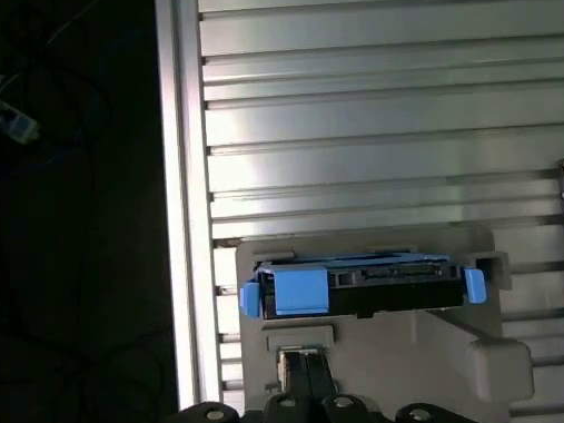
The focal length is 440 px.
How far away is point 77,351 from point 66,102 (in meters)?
0.67

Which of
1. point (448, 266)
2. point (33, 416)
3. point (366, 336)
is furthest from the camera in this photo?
point (33, 416)

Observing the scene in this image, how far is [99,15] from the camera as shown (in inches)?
46.92

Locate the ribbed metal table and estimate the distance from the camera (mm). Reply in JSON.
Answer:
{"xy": [367, 76], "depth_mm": 379}

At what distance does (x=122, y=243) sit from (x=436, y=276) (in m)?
1.08

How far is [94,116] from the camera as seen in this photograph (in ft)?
3.88

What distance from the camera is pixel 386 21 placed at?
381mm

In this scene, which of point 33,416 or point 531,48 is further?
point 33,416

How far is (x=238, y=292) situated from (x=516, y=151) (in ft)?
0.87

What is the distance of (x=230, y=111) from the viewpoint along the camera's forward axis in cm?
37.6

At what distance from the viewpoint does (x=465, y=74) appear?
38.0 cm

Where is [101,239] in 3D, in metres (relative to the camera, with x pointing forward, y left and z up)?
(1.173, 0.484, -0.076)

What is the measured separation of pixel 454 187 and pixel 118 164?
100.4 centimetres

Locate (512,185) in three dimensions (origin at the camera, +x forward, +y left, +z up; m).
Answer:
(0.378, -0.198, 0.022)

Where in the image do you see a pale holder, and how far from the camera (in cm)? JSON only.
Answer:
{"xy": [421, 362], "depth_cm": 36.5}

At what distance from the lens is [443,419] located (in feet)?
0.34

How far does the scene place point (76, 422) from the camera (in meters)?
1.17

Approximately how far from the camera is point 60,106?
1177 millimetres

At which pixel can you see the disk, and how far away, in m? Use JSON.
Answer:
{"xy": [367, 292], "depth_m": 0.218}

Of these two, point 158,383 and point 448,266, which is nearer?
point 448,266
